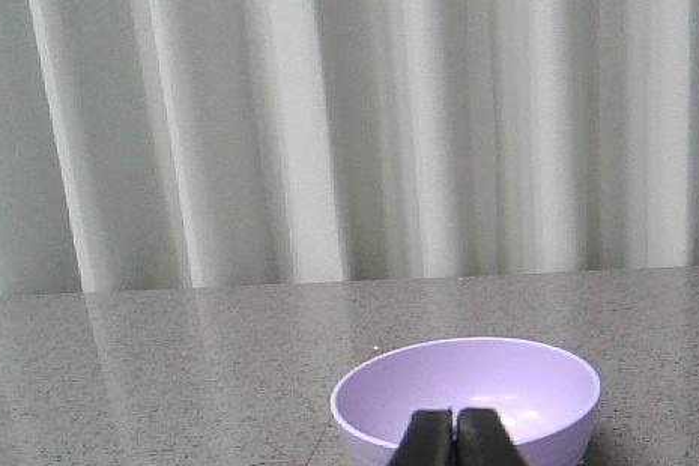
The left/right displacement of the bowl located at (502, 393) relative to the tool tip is 29 millimeters right.
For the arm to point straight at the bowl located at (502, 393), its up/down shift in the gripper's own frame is 145 millimeters down.
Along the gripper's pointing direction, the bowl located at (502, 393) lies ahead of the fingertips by 272 millimeters.
